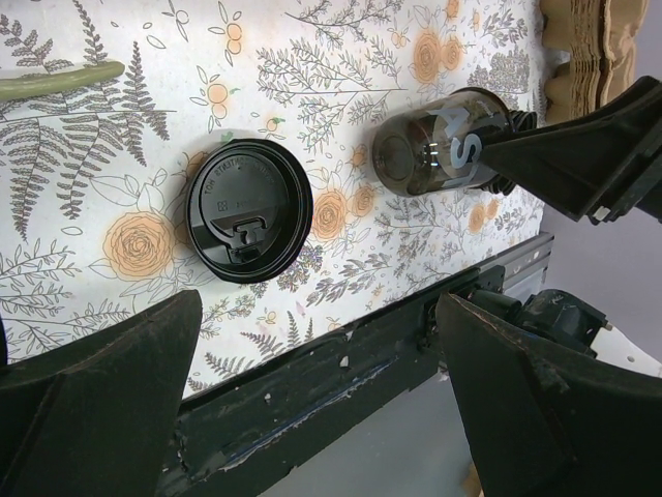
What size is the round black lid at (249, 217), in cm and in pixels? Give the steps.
Physical size ≈ 9.1 cm
Endpoints: (249, 139), (249, 283)
Apparent size = 283 - 139 = 144 px
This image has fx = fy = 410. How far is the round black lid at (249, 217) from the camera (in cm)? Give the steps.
Distance = focal length * physical size / apparent size = 410 * 9.1 / 144 = 25.9 cm
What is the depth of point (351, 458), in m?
0.45
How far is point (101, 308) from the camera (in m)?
0.22
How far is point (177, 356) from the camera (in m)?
0.12
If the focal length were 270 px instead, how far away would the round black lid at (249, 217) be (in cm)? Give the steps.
Distance = focal length * physical size / apparent size = 270 * 9.1 / 144 = 17.1 cm
